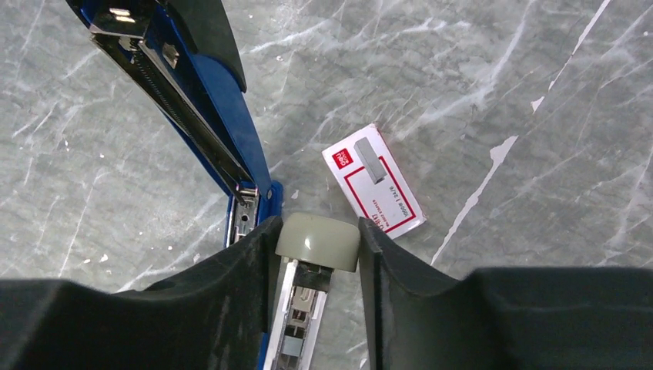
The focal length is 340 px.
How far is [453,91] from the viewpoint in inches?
8.38

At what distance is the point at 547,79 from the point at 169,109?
0.715 feet

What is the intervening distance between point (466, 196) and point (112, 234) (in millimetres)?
244

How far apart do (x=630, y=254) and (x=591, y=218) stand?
3.4 cm

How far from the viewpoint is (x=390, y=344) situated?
0.216 feet

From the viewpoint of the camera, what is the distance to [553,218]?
215mm

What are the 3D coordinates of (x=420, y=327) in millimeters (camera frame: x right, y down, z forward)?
(14, 22, 51)

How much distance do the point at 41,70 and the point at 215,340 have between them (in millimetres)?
263

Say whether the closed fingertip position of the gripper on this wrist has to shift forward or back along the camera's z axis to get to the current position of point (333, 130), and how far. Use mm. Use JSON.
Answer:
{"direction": "forward", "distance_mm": 69}

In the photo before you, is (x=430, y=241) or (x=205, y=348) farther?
(x=430, y=241)

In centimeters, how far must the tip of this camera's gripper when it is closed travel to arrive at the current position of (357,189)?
6.2

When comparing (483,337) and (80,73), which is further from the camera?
(80,73)

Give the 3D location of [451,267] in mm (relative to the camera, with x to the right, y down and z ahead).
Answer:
(79, 55, 221)

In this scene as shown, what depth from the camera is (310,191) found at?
222mm

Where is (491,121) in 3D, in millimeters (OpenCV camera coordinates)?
(102, -40, 213)

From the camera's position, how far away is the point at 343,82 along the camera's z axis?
216mm

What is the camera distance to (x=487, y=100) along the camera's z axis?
0.212 m

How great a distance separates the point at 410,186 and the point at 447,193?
0.024m

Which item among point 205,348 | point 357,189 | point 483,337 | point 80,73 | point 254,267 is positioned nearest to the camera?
point 483,337

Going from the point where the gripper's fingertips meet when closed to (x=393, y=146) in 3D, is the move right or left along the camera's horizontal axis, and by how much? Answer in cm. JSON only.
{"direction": "right", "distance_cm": 4.6}

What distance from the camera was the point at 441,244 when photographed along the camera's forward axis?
0.220 metres

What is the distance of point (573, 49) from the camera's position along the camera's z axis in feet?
0.678

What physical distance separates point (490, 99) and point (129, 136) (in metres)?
0.241

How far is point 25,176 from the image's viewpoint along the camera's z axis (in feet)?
0.763

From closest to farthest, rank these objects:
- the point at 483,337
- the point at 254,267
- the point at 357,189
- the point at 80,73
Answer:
the point at 483,337, the point at 254,267, the point at 357,189, the point at 80,73

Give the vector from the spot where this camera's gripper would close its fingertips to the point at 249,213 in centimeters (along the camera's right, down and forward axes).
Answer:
(-4.4, -0.1, 5.0)

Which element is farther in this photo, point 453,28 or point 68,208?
point 68,208
